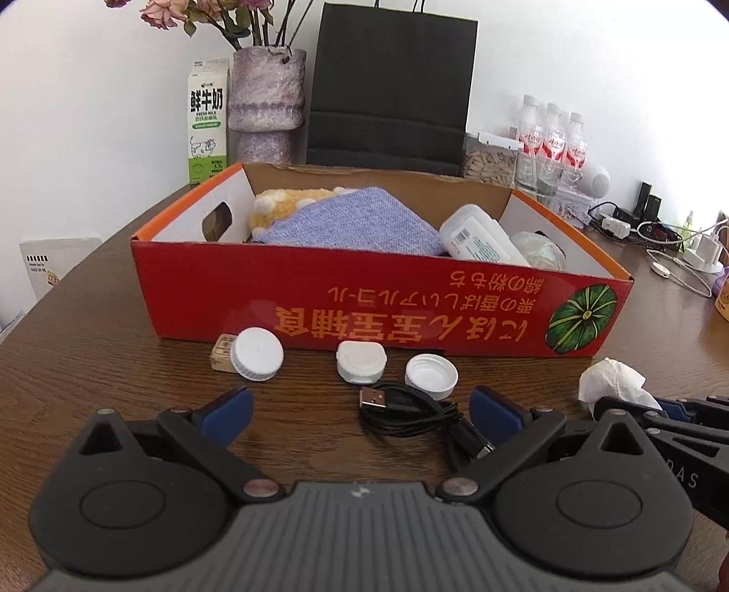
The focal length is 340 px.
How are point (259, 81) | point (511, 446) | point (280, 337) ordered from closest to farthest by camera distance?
point (511, 446)
point (280, 337)
point (259, 81)

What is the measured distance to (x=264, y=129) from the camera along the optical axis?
48.0cm

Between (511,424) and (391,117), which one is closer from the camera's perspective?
(511,424)

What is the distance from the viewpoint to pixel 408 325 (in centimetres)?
19.4

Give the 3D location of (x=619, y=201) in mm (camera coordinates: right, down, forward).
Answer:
(656, -263, 652)

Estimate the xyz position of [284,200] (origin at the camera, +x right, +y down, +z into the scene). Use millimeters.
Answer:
(-71, -96, 298)

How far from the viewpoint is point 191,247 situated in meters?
0.162

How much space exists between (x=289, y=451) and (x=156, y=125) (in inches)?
28.64

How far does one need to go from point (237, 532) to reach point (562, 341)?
231mm

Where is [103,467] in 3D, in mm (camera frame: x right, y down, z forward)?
(-56, 36, 52)

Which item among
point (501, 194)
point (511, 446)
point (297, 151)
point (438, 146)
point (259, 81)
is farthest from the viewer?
point (297, 151)

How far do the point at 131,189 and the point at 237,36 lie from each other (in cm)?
44.2

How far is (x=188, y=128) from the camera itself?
0.482 meters

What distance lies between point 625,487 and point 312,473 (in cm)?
12.7

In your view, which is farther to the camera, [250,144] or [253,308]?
[250,144]

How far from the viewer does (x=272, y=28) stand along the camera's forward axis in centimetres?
40.0

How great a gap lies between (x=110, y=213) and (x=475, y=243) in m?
0.840

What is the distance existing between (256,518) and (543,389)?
0.200 m

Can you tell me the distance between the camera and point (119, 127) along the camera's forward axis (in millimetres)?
541

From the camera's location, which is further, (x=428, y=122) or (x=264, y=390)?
(x=428, y=122)

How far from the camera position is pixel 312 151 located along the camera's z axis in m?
0.510

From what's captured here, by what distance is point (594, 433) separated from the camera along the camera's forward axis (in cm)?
7.1

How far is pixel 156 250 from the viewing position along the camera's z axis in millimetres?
162
